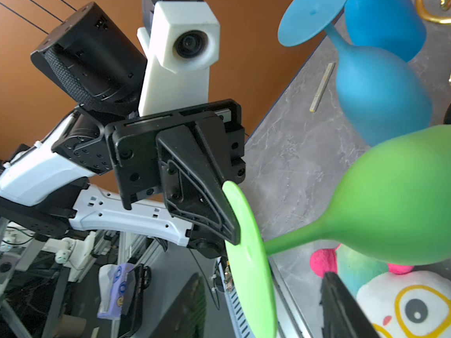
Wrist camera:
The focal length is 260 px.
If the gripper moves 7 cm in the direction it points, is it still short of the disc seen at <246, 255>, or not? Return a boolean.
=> false
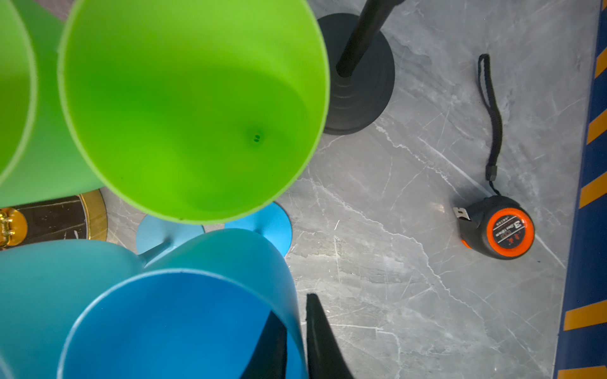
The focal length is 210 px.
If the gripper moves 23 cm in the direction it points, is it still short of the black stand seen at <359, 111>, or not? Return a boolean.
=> false
